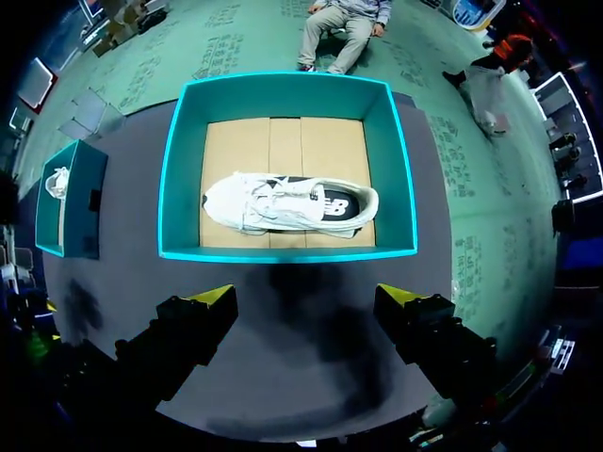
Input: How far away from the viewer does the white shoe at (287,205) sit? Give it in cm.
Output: 28.5 cm.
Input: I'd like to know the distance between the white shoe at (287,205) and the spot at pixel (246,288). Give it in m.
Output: 0.194 m.
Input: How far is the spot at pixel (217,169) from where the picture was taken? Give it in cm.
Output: 37.1 cm.
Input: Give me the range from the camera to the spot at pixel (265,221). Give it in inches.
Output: 11.5 in.
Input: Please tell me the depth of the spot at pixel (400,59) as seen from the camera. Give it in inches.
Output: 57.5 in.
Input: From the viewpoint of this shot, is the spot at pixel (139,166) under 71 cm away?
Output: Yes.
